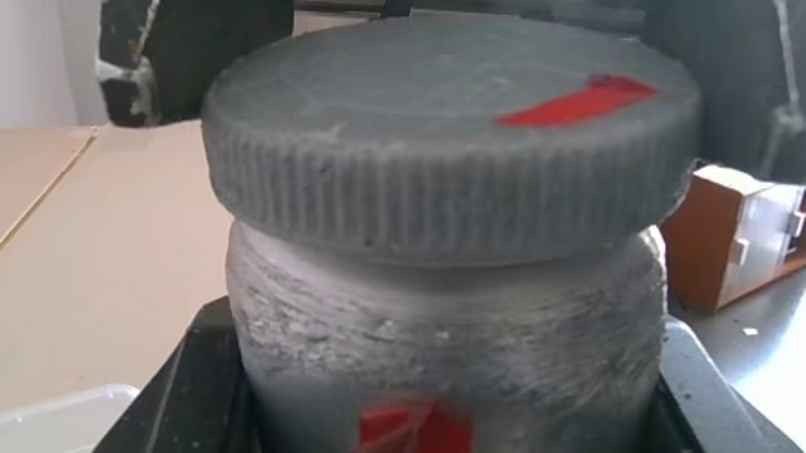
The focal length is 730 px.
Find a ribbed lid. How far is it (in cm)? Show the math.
Position in the image: (351, 108)
Opposite edges: (205, 139), (697, 139)
Size in the image = 697 - 205 = 492 px
Physical size ≈ 4.1 cm
Distance = focal length × physical size / size in the image = 730 × 4.1 / 492 = 6.1 cm
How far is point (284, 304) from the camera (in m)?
0.063
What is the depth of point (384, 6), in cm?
10.9
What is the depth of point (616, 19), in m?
0.097
